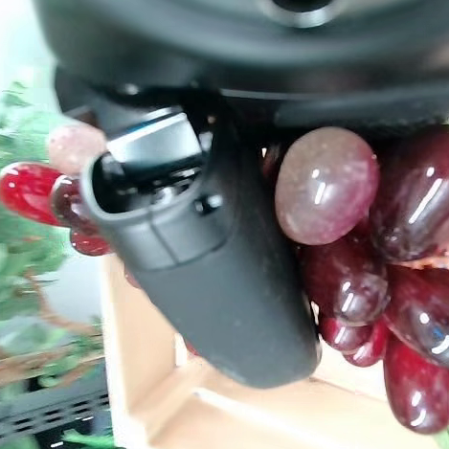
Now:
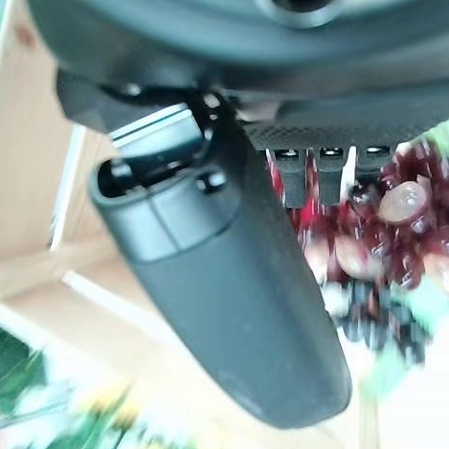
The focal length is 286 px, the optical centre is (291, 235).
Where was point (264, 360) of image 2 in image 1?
moved
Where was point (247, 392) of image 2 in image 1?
on the gripper
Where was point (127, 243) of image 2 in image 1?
on the gripper
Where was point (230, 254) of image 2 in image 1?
moved
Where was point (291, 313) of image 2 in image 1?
on the gripper
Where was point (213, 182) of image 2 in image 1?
moved
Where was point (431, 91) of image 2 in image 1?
on the gripper
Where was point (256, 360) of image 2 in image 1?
moved
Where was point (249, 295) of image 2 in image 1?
moved
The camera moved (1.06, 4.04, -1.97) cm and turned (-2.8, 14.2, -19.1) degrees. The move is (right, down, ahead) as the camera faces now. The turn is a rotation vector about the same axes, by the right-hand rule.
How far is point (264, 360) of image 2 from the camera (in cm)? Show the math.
Match in image 1: it moved, so can't triangulate
Depth by eye: about 7.6 cm
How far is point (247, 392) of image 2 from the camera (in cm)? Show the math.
Match in image 1: it moves with the camera, so can't triangulate
Depth by eye: about 8.1 cm
